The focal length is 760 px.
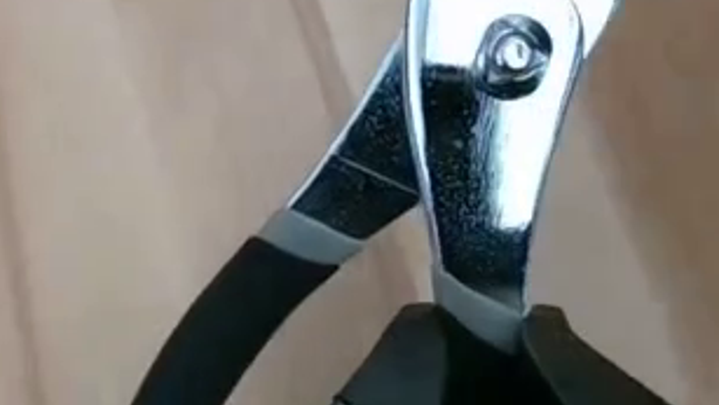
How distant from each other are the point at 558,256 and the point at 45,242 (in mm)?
122

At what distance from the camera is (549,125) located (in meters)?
0.097

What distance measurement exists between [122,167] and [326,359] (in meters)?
0.067

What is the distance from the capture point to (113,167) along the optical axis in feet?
0.607

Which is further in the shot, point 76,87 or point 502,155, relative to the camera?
point 76,87

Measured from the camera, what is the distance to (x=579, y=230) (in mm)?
186

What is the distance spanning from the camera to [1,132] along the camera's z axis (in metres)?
0.186

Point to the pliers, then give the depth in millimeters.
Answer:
[469, 129], 97 millimeters

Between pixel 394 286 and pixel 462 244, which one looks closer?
pixel 462 244

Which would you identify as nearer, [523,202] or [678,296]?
[523,202]

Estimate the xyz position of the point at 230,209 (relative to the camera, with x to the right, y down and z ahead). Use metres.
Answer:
(-0.030, 0.002, 0.184)

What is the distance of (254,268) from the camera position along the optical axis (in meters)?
0.109

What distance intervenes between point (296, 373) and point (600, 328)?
0.240ft

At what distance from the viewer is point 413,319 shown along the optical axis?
96mm

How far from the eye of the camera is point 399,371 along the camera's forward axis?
80 millimetres

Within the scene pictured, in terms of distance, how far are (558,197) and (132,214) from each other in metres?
0.103

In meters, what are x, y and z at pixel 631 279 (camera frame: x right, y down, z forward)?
(0.067, 0.019, 0.183)

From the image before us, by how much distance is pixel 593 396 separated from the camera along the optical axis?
0.074 m
